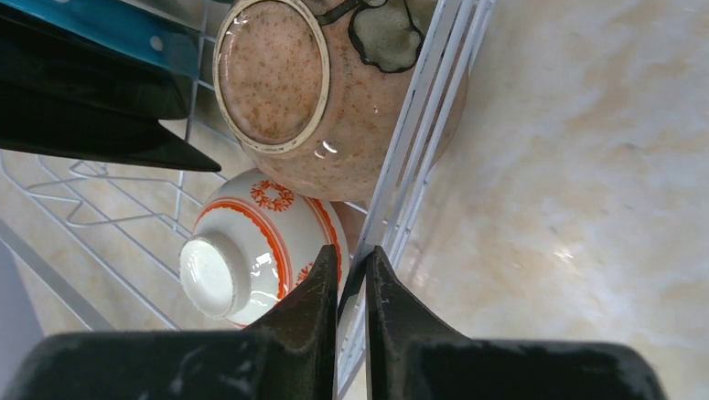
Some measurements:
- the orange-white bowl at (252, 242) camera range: 210 mm.
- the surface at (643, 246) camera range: 180 mm.
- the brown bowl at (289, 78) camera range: 154 mm.
